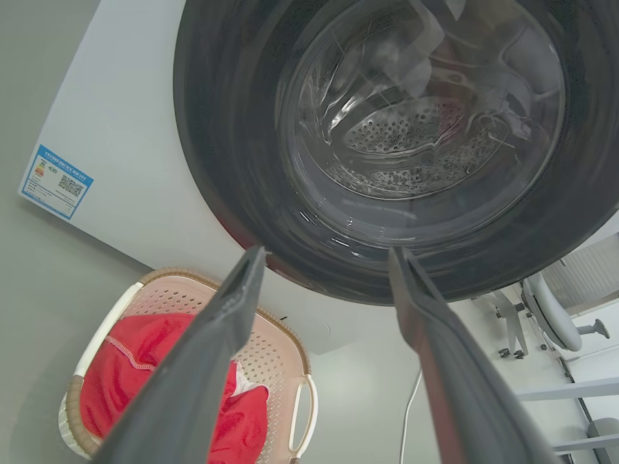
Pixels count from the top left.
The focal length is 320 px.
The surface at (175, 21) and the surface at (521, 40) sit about 30.6 cm from each other.
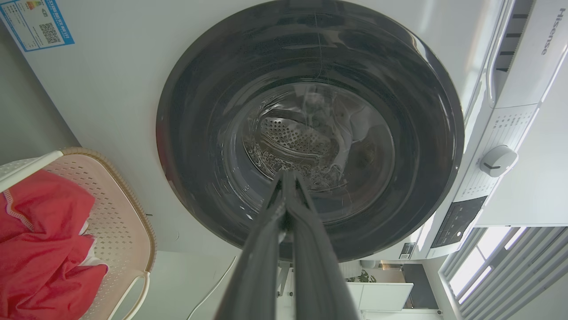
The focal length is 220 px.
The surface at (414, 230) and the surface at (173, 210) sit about 48.8 cm from each other.
